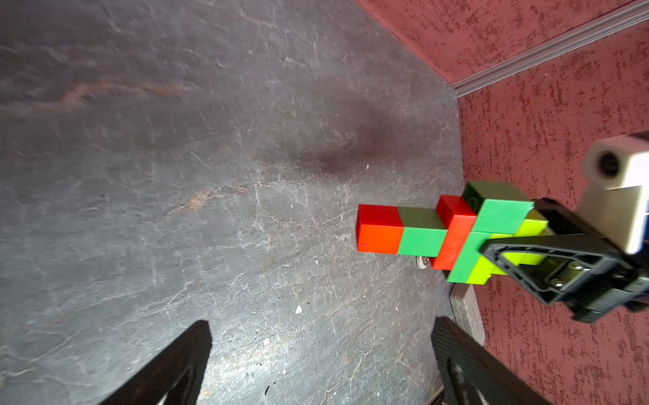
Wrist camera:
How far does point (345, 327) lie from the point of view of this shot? 13.1 in.
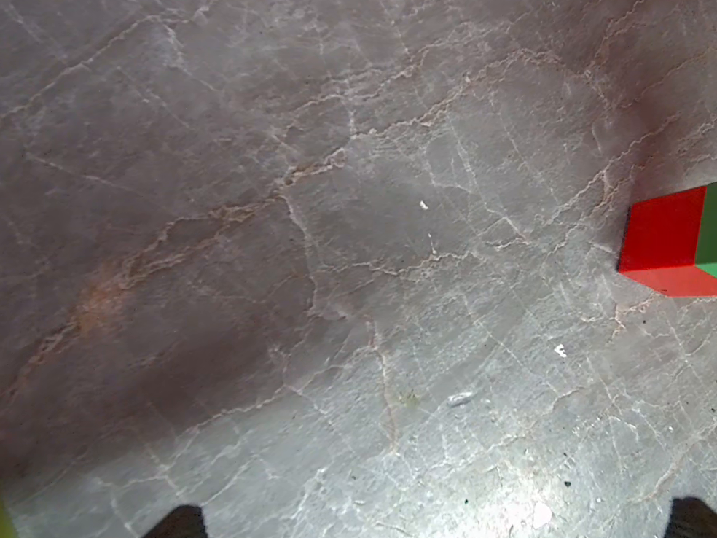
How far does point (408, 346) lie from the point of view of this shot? 7.1 in.
